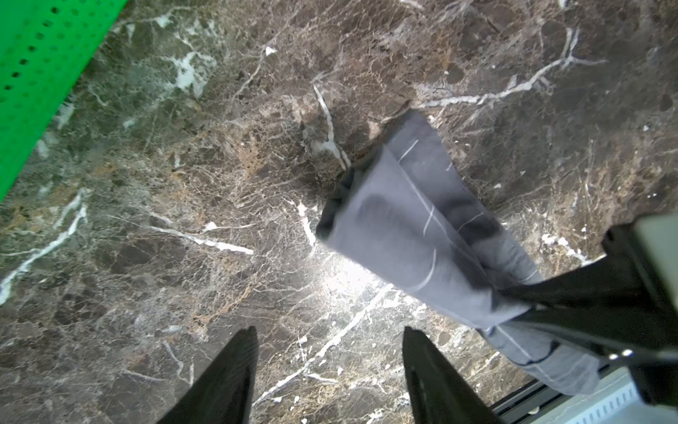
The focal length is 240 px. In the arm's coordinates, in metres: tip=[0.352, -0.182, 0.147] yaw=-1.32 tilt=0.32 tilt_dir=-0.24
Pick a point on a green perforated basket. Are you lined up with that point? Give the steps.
Green perforated basket: at (53, 33)
Where the gripper would land: (313, 238)
Error right in the picture ~ -0.136 m
Error up in the picture ~ 0.128 m
Picture right, in the arm's axes = (cos(yaw), sin(yaw)) = (cos(-1.32), sin(-1.32)) = (0.248, -0.969)
Picture up, in the arm's axes = (-sin(yaw), cos(yaw)) = (0.969, 0.248)
Move = error right * picture right + error up * picture up = -0.136 * (0.248, -0.969) + 0.128 * (0.969, 0.248) = (0.090, 0.164) m
New position = tip + move = (0.352, -0.182) + (0.090, 0.164) = (0.442, -0.018) m
Length of the move = sqrt(0.090**2 + 0.164**2) = 0.187 m
Lined up (within 0.02 m)? 0.187 >= 0.02, so no
